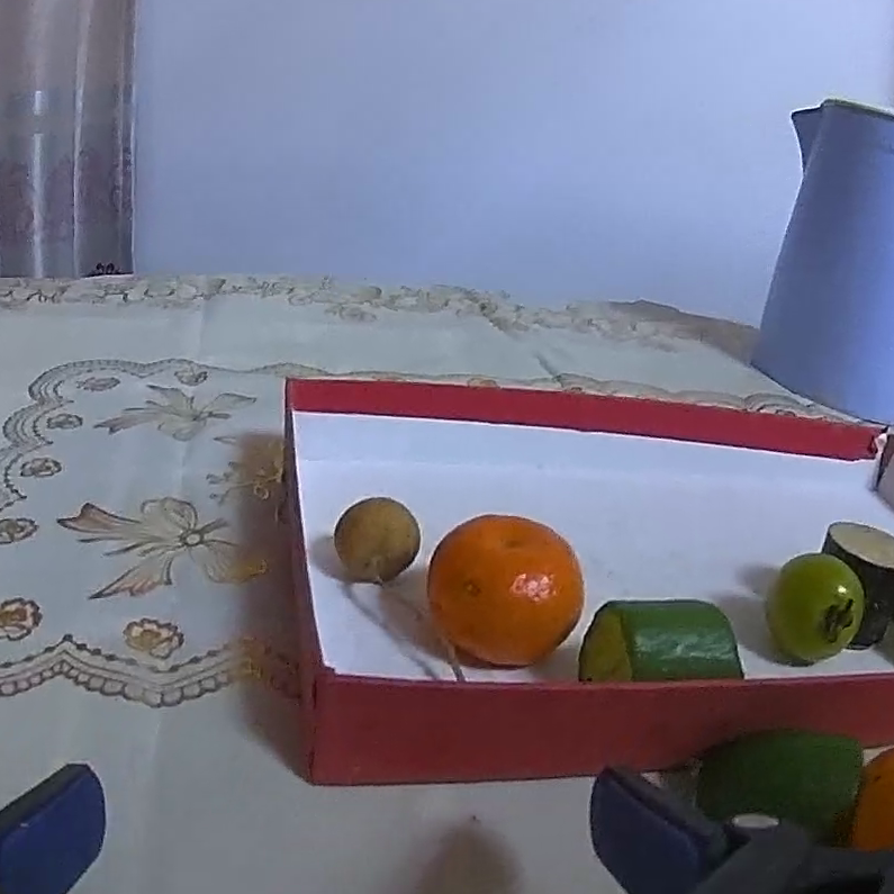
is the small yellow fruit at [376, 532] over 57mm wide no
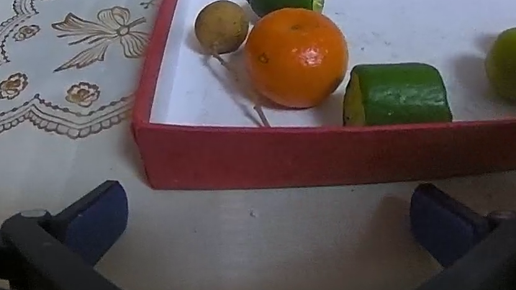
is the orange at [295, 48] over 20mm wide yes
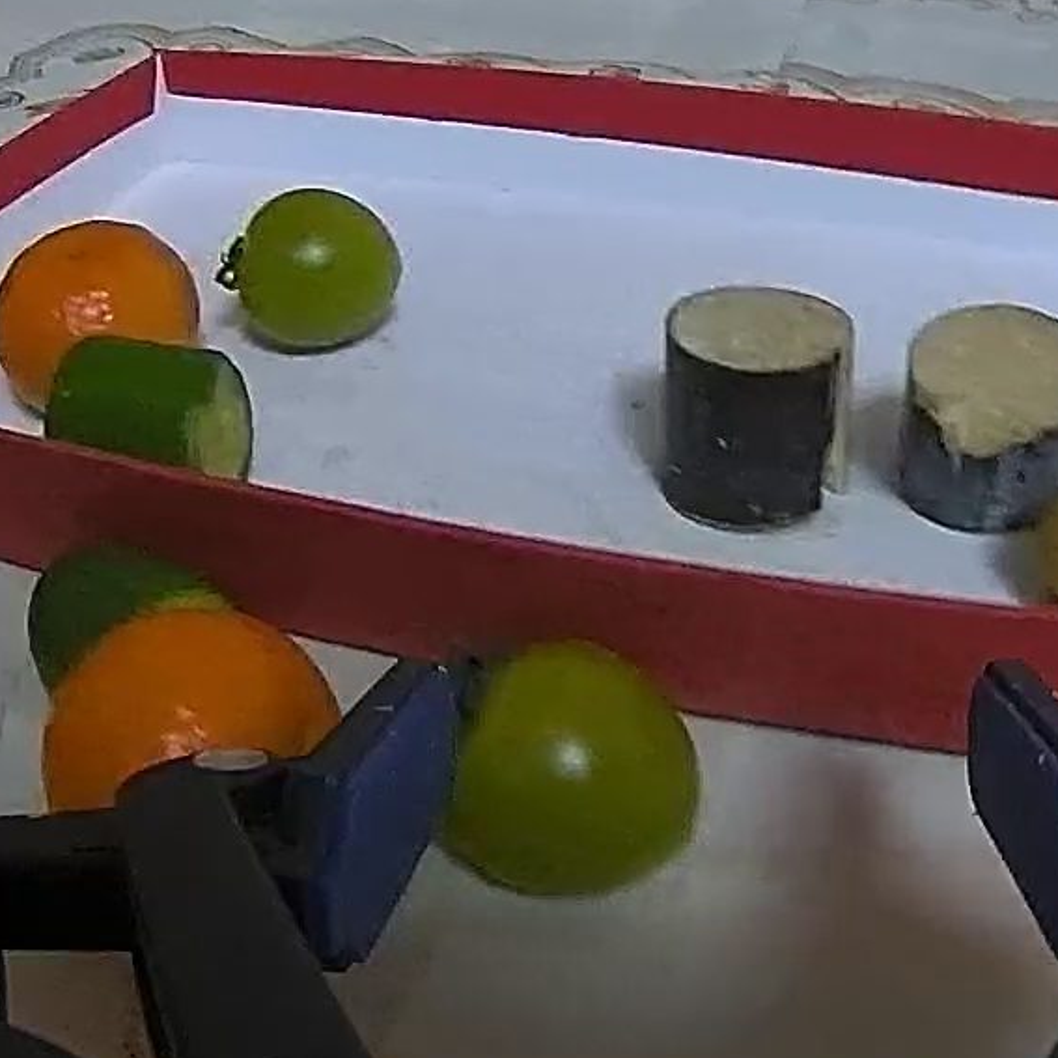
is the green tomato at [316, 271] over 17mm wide yes
